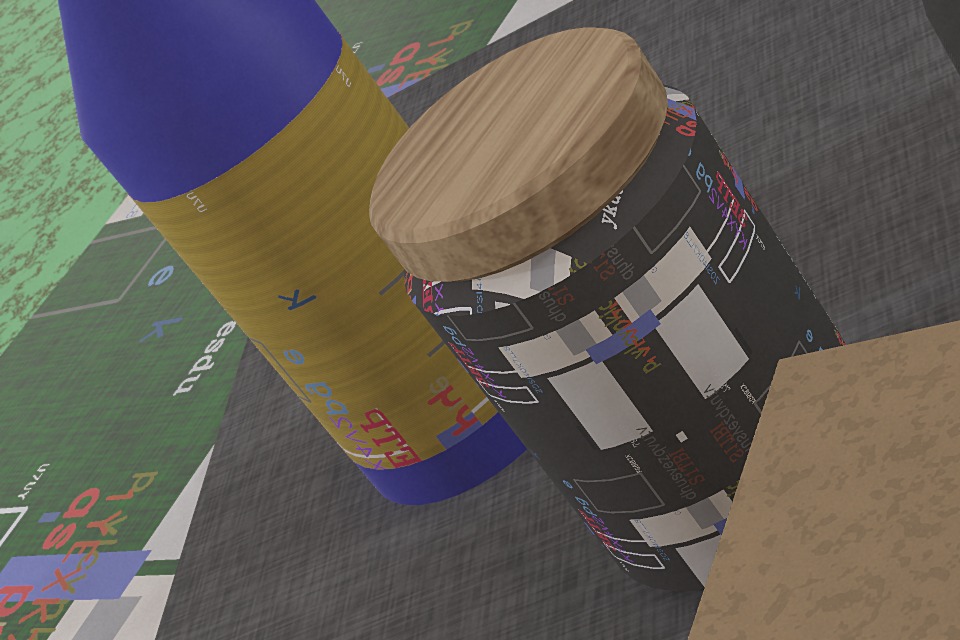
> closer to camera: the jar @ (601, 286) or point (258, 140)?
the jar @ (601, 286)
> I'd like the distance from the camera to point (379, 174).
16.9 in
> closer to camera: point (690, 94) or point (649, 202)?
point (649, 202)
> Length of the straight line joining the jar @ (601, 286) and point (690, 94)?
10.0 in
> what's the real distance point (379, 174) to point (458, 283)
1.5 in
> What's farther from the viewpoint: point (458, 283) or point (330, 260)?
point (330, 260)
